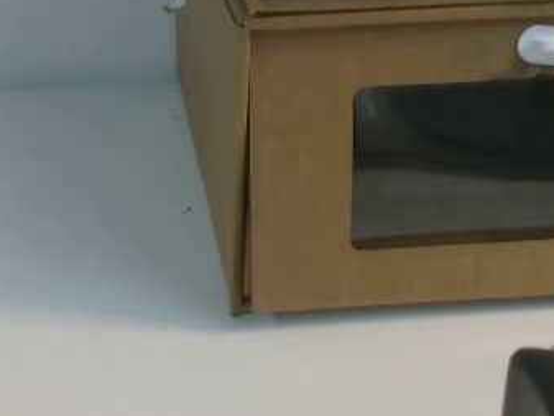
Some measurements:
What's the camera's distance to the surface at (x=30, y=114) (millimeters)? about 693 mm
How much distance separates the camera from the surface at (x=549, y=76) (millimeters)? about 441 mm
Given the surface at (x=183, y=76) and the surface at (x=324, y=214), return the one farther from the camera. the surface at (x=183, y=76)
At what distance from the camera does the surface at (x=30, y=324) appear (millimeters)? about 462 mm
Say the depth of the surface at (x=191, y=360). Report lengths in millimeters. about 438 mm
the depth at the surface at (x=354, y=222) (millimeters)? about 457 mm
